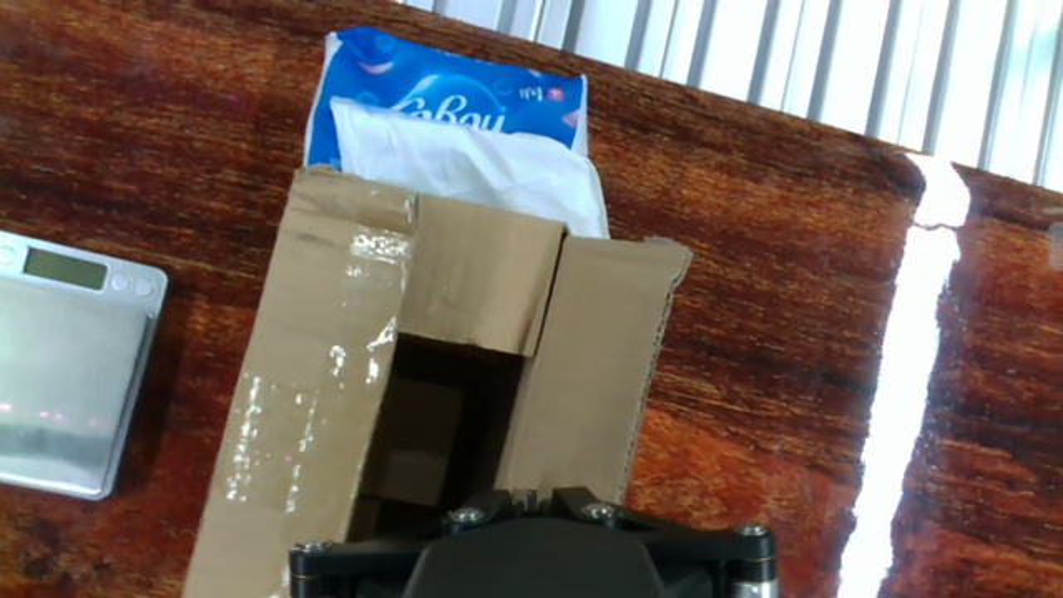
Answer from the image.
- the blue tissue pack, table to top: 5.1 cm
